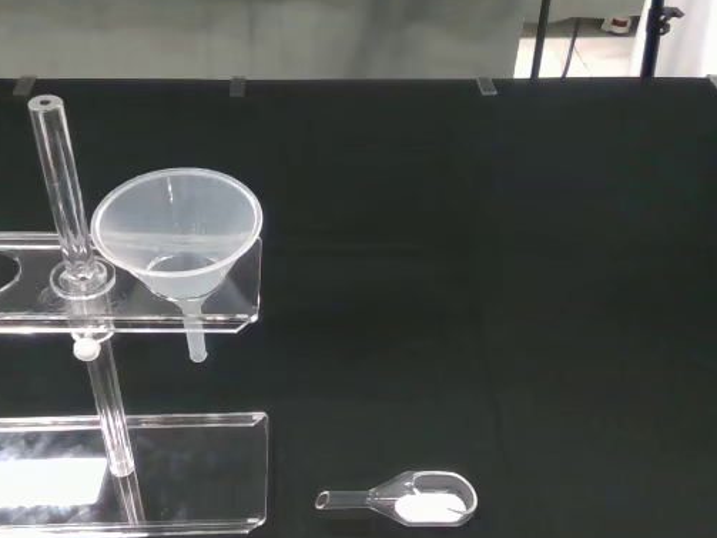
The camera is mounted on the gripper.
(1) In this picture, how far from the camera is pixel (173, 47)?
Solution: 47.6 inches
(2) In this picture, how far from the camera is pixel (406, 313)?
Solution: 29.0 inches
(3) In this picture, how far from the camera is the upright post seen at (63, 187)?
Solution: 17.5 inches
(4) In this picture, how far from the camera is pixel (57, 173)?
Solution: 17.3 inches
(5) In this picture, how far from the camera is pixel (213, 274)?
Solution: 17.7 inches
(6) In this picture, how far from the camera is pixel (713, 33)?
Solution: 59.0 inches
